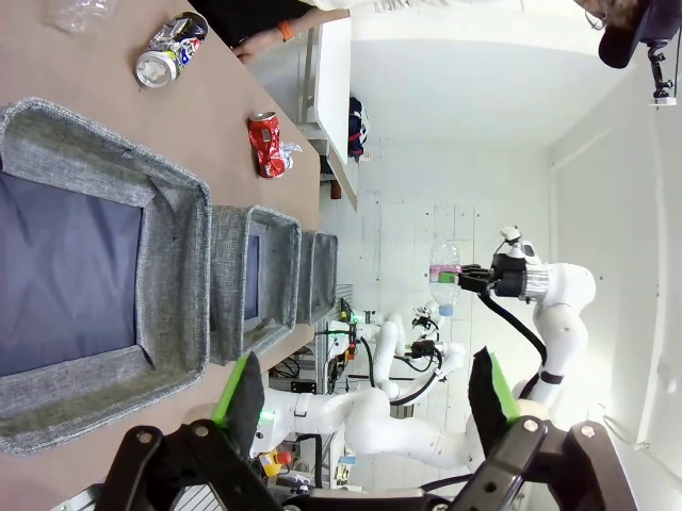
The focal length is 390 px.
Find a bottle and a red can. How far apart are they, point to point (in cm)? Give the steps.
Bottle: at (443, 270), depth ≈ 77.0 cm
Red can: at (263, 125), depth ≈ 67.2 cm
Difference in the image plane ≈ 44.3 cm
Depth difference = 77.0 - 67.2 = 9.8 cm
Total distance = √(difference in the image plane² + depth difference²) = √(44.3² + 9.8²) = 45.4 cm
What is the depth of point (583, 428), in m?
0.087
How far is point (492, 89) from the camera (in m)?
2.371
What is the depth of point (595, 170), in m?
2.370
